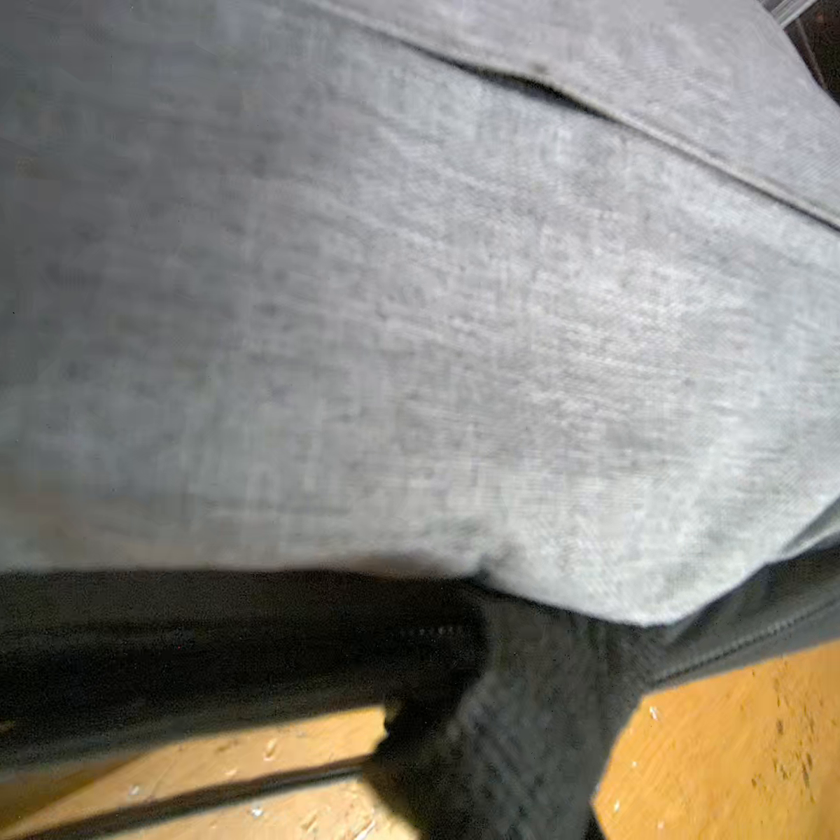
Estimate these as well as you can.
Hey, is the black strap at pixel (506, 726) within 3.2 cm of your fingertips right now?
No.
